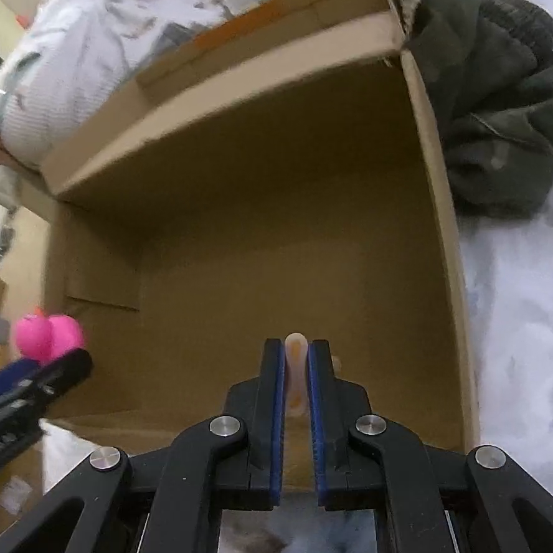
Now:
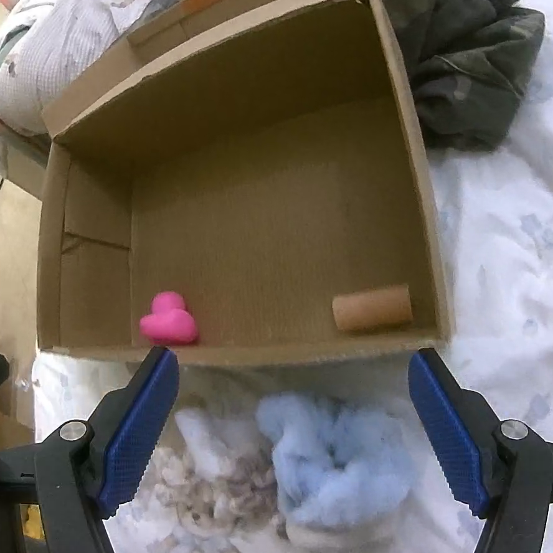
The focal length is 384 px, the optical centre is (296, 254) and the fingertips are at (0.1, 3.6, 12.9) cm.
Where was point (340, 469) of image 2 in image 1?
out of view
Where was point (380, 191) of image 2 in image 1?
[406, 271]
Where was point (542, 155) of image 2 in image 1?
out of view
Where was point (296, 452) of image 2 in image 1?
out of view
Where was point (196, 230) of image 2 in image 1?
[208, 298]
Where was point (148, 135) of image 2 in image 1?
[155, 194]
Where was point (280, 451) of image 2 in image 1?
out of view
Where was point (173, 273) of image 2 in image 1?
[184, 341]
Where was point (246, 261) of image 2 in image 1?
[260, 338]
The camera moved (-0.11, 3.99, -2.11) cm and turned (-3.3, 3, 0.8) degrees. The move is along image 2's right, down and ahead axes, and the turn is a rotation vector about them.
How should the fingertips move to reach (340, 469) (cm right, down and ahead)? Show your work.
Match in image 1: out of view, so can't triangulate
Depth by eye ~ 17.7 cm
Right of the camera ~ 2.3 cm
Down from the camera ~ 11.2 cm
Offset = (right, down, depth) - fingertips = (2.3, 11.2, 17.7) - (0.1, 3.6, 12.9) = (2.2, 7.6, 4.8) cm
Would the fingertips close on that exact spot? no
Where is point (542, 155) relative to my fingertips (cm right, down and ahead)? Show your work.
Match in image 1: out of view, so can't triangulate
Depth by eye ~ 22.9 cm
Right of the camera ~ 17.8 cm
Down from the camera ~ -7.1 cm
Offset = (right, down, depth) - fingertips = (17.8, -7.1, 22.9) - (0.1, 3.6, 12.9) = (17.7, -10.7, 10.0) cm
Would the fingertips close on that exact spot? no
